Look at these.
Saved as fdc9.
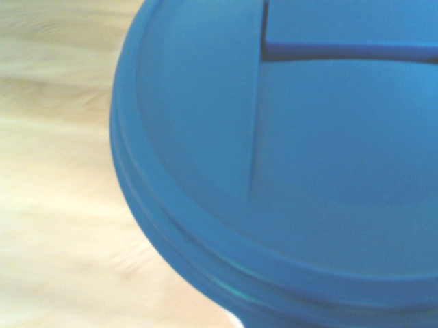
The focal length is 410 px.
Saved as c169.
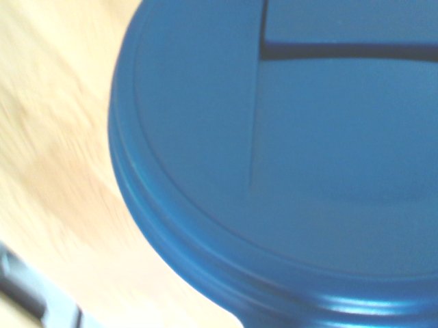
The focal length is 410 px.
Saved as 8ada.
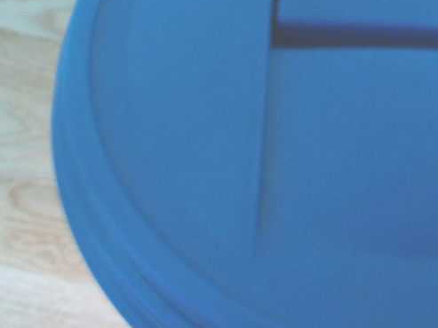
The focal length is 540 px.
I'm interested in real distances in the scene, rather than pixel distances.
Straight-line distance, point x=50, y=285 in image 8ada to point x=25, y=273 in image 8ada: 16 millimeters.
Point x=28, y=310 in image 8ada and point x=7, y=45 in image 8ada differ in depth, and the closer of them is point x=28, y=310 in image 8ada.
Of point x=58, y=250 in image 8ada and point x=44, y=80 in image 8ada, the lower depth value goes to point x=58, y=250 in image 8ada.
